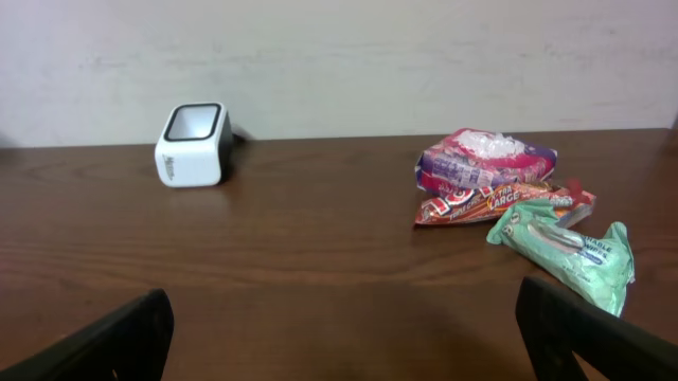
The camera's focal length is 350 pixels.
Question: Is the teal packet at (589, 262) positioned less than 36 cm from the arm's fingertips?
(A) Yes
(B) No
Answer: A

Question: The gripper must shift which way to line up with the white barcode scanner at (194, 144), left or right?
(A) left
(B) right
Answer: A

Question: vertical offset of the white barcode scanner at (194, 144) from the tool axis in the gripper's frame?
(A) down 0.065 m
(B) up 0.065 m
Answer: A

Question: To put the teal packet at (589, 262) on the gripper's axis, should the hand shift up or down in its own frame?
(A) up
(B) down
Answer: B

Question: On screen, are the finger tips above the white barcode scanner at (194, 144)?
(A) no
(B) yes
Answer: A

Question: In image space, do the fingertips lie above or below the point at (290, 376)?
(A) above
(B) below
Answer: A

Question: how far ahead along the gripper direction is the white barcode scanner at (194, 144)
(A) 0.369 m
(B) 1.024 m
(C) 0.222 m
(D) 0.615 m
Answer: A

